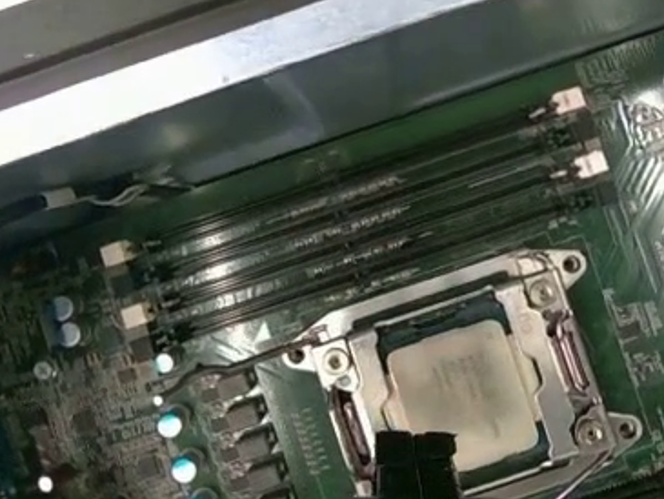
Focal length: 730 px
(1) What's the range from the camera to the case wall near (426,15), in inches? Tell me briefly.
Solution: 3.4 inches, roughly.
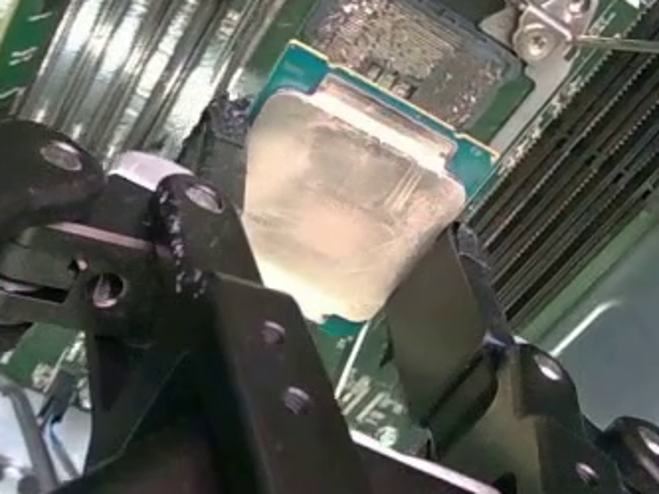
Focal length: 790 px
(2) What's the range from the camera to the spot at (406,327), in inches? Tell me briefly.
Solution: 5.8 inches, roughly.
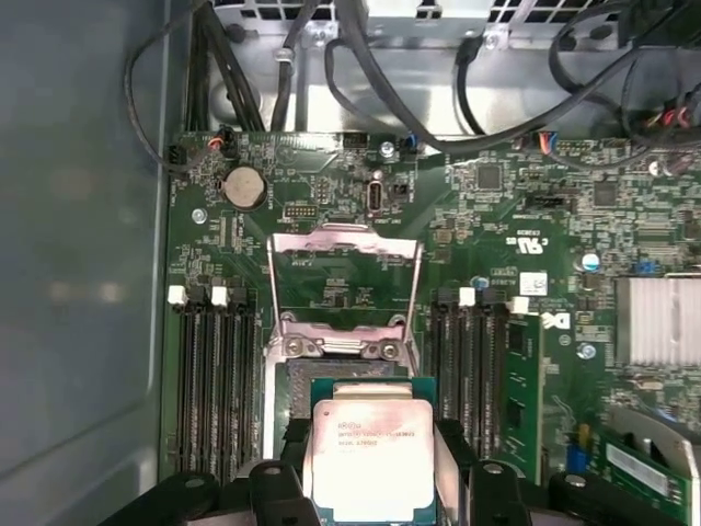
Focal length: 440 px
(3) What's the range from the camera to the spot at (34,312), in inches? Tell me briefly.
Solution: 5.3 inches, roughly.
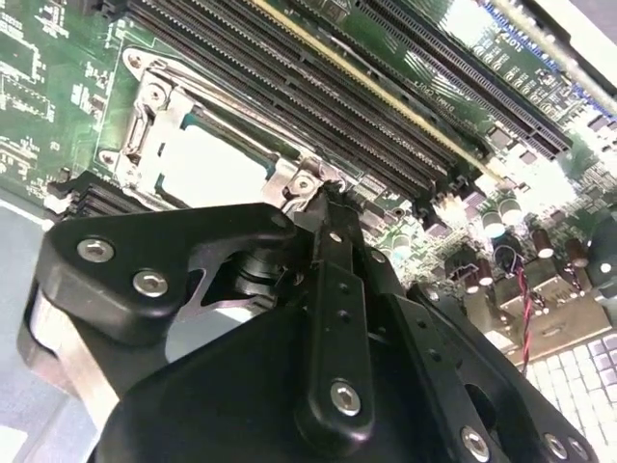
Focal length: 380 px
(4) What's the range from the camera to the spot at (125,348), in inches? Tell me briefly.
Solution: 2.7 inches, roughly.
